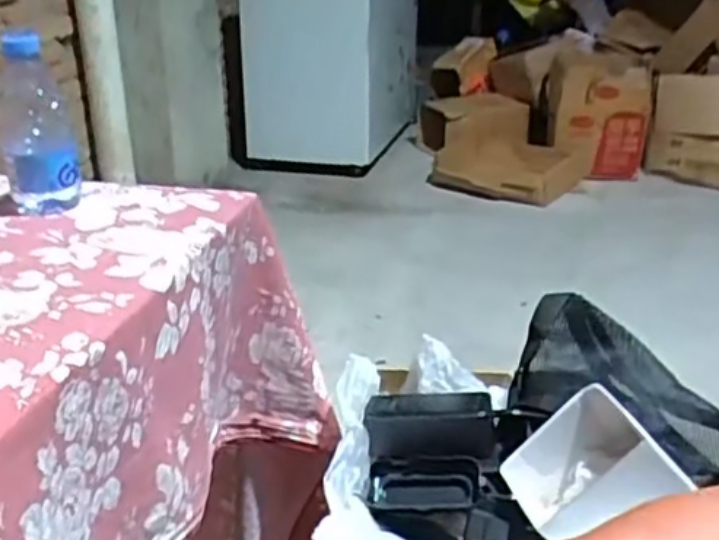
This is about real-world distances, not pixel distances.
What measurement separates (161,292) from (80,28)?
2.303m

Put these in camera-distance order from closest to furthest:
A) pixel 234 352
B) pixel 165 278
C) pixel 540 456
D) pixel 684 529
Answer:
pixel 684 529
pixel 165 278
pixel 540 456
pixel 234 352

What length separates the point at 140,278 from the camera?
641 millimetres

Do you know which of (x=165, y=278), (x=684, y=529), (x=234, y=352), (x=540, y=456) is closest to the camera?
(x=684, y=529)

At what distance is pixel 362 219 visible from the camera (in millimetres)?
2752

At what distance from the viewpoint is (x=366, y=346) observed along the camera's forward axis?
2.156 meters

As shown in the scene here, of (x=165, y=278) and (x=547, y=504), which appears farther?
(x=547, y=504)

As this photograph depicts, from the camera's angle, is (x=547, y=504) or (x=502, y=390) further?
(x=502, y=390)

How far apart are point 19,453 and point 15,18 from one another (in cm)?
207.5

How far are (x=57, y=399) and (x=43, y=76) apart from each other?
38.1 centimetres

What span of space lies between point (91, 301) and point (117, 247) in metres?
0.105

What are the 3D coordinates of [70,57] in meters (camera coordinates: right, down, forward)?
(-0.880, -0.646, 2.516)

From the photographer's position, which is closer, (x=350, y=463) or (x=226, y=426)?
(x=350, y=463)

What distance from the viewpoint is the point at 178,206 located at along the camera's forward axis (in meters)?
0.793

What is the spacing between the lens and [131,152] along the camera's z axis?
2.817 metres

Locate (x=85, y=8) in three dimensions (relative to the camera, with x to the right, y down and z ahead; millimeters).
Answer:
(-868, -829, 2612)

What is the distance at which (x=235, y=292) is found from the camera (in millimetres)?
821

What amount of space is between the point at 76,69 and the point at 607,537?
254.6cm

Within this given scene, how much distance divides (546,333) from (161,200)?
40.8cm

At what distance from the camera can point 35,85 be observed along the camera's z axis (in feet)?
2.535

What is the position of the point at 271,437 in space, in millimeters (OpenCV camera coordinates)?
(-93, 178, 888)

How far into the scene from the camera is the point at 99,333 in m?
0.562

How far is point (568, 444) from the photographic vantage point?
0.727m
